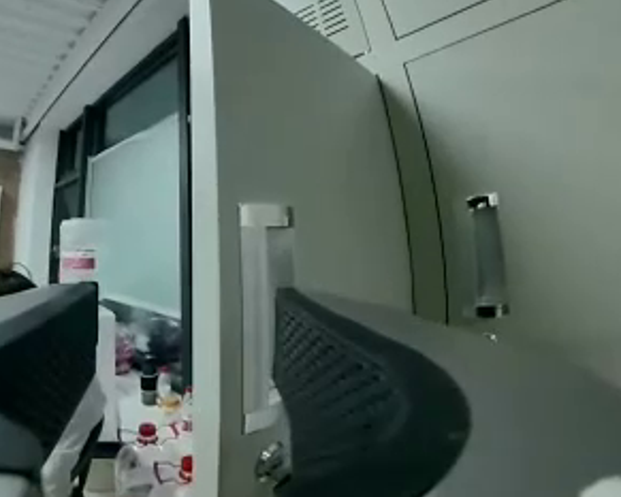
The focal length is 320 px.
* **viewer distance to the door near <295, 225>:** 0.179 metres.
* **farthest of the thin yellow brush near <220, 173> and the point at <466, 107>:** No thin yellow brush in view.
